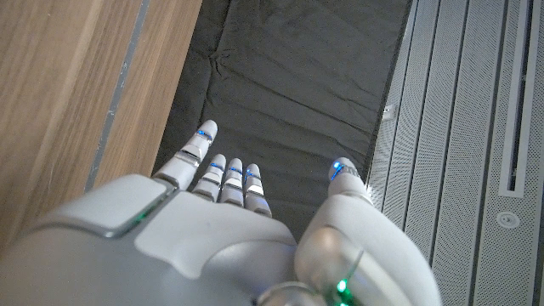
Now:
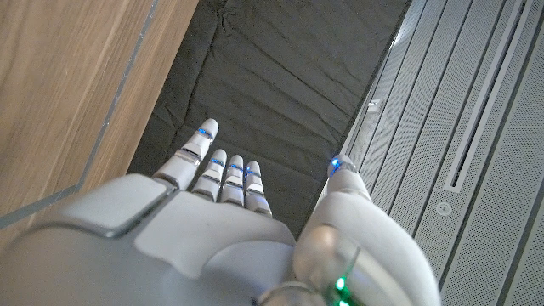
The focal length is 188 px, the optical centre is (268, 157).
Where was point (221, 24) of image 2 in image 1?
[215, 69]
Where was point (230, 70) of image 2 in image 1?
[231, 114]
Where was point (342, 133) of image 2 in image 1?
[365, 154]
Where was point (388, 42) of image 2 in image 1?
[396, 47]
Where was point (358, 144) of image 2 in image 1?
[378, 156]
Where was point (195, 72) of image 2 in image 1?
[194, 124]
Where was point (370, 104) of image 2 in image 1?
[383, 113]
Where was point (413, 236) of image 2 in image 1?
[475, 259]
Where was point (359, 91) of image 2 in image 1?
[374, 105]
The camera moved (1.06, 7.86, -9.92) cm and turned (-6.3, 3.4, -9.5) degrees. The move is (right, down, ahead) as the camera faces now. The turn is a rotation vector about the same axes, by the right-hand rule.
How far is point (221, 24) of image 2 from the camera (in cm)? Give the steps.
In image 1: (215, 69)
Lens distortion: small, but non-square pixels can throw off triangulation
Estimated depth ~ 69.0 cm
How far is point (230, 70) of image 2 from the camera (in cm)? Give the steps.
In image 1: (231, 114)
Lens distortion: small, but non-square pixels can throw off triangulation
Estimated depth ~ 73.6 cm
